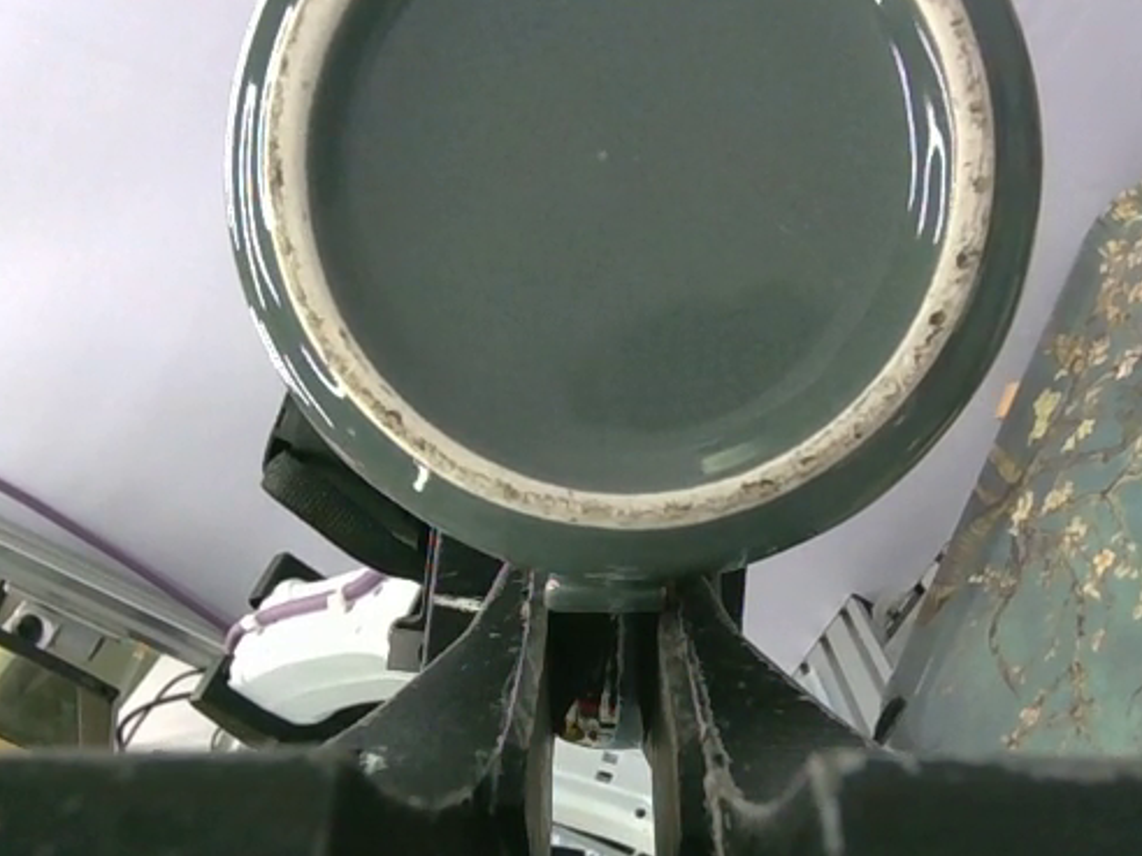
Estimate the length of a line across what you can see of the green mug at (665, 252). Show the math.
Physical size ≈ 8.0 cm
Edges: (237, 252), (1027, 252)
Apparent size = 1027 - 237 = 790 px
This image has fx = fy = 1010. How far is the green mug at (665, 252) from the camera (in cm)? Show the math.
Distance from the camera = focal length * physical size / apparent size = 1010 * 8.0 / 790 = 10.2 cm
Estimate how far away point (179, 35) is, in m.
0.677
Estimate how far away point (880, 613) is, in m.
0.818
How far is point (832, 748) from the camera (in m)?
0.077
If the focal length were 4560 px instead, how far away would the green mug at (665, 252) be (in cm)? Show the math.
Distance from the camera = focal length * physical size / apparent size = 4560 * 8.0 / 790 = 46.2 cm
